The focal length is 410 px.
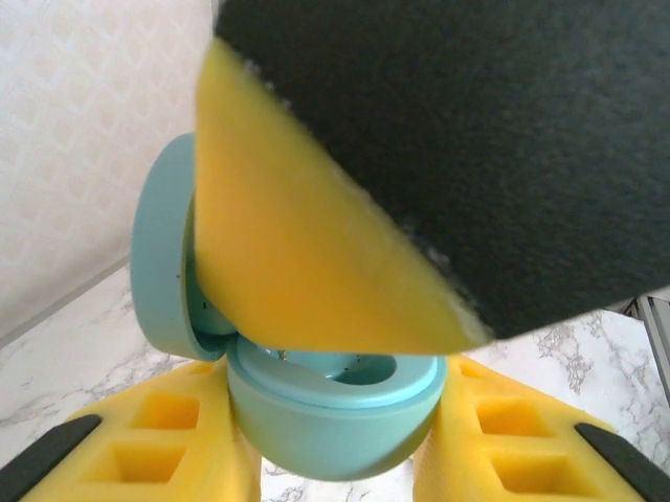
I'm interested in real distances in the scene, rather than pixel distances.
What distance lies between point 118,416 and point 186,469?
19 mm

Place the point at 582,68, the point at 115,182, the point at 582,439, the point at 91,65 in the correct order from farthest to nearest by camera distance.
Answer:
the point at 115,182
the point at 91,65
the point at 582,439
the point at 582,68

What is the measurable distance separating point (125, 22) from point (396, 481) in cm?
59.7

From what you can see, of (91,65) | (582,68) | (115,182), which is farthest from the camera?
(115,182)

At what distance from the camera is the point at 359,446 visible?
0.07 meters

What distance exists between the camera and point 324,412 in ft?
0.21

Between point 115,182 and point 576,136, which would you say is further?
point 115,182

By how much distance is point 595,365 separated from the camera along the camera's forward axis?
1.653 ft

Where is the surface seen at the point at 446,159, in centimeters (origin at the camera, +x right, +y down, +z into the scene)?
(0.9, -0.7, 3.3)

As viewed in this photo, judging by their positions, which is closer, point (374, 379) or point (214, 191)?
point (214, 191)

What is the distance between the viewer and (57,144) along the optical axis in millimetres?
470

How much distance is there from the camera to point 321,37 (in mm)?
33

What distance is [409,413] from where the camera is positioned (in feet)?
0.21

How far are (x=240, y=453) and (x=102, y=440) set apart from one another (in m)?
0.02

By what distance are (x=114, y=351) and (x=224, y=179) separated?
496 millimetres

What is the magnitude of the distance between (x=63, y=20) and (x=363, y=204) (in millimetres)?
547

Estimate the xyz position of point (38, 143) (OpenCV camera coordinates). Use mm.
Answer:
(-325, -118, 449)

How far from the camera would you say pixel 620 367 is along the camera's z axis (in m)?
0.51

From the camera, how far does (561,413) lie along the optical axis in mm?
70

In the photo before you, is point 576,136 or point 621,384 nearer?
point 576,136

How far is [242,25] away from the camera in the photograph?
0.111ft

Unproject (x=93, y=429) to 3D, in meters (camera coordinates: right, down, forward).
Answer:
(-0.037, 0.028, 0.063)
